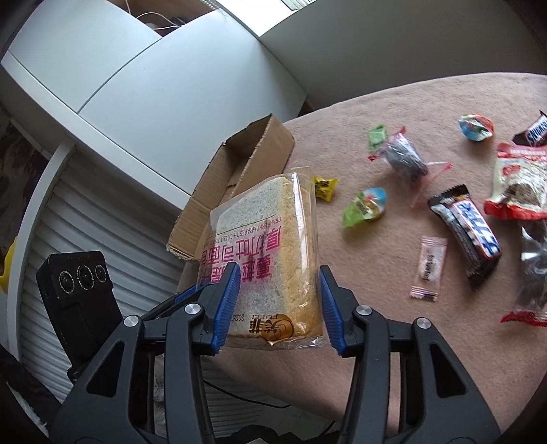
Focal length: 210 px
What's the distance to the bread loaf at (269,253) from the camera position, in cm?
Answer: 11.4 cm
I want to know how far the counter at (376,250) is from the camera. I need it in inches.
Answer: 6.5 in
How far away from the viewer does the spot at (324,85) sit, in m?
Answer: 0.689 m
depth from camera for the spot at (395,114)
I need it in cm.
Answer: 22.2 cm
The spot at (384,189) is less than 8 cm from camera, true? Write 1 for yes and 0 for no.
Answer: 0
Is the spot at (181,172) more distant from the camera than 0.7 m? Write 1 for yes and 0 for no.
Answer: 0
